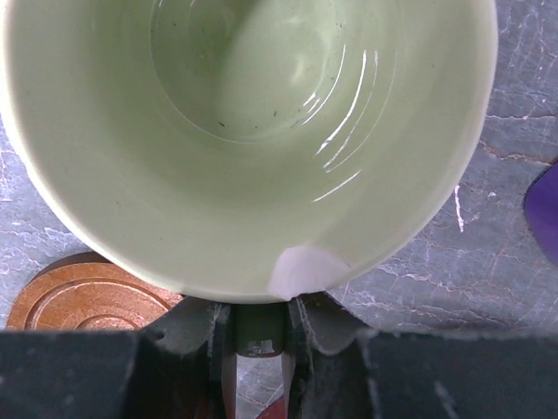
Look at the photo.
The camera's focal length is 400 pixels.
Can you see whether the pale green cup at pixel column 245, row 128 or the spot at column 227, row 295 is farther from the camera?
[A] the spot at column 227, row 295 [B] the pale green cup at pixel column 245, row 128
[B] the pale green cup at pixel column 245, row 128
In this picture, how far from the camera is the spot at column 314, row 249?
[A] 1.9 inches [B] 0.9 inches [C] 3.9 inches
[C] 3.9 inches
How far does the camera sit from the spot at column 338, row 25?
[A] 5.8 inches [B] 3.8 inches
[A] 5.8 inches
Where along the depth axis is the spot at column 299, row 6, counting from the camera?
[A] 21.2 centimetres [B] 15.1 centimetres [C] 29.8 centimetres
[B] 15.1 centimetres
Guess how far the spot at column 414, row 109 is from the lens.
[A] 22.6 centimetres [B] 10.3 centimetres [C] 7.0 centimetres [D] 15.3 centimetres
[B] 10.3 centimetres
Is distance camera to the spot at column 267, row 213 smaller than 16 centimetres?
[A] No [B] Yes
[B] Yes
